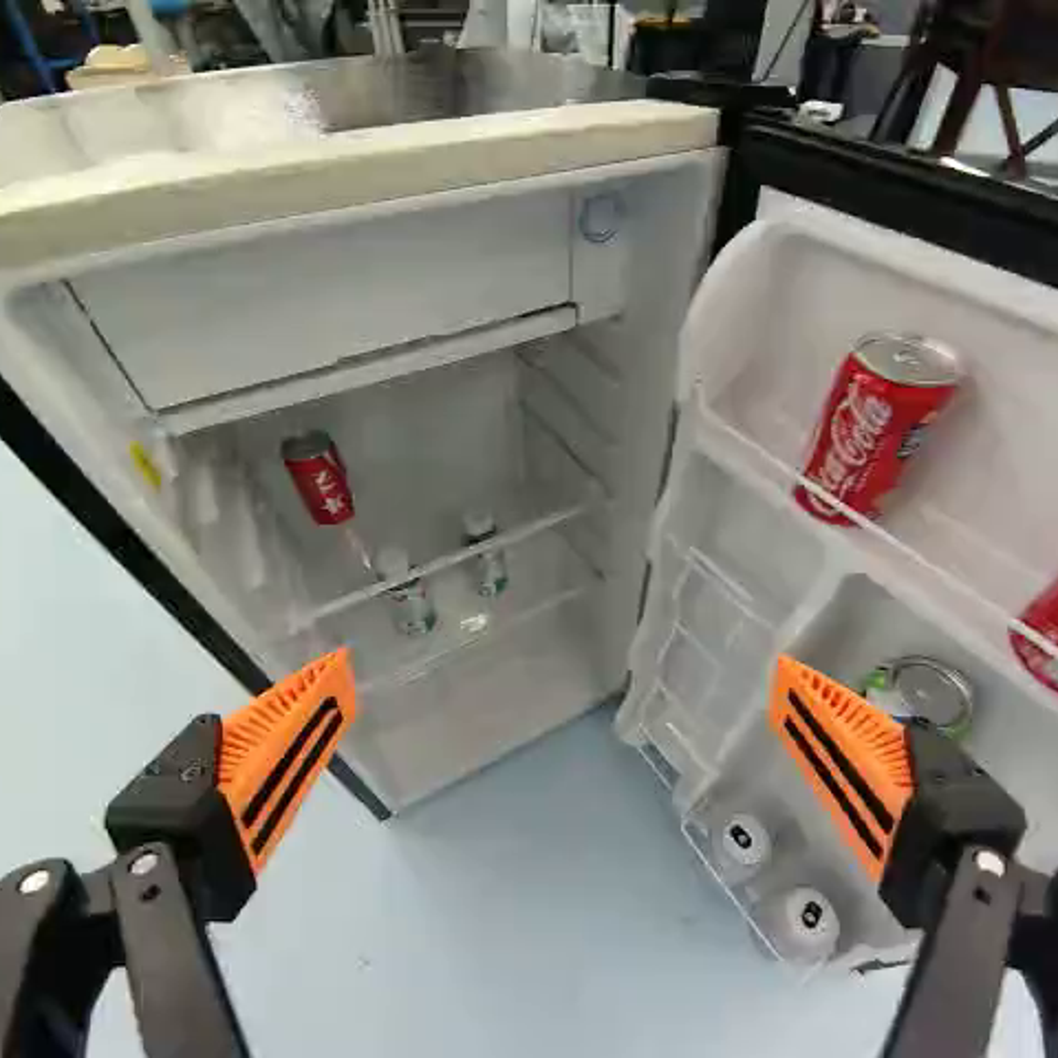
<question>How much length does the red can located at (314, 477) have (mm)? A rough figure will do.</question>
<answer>109 millimetres</answer>
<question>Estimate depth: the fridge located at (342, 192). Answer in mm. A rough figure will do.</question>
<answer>257 millimetres</answer>
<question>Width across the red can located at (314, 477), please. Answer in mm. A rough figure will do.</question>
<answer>59 millimetres</answer>
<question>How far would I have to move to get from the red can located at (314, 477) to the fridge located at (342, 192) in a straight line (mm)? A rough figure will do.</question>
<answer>379 millimetres</answer>
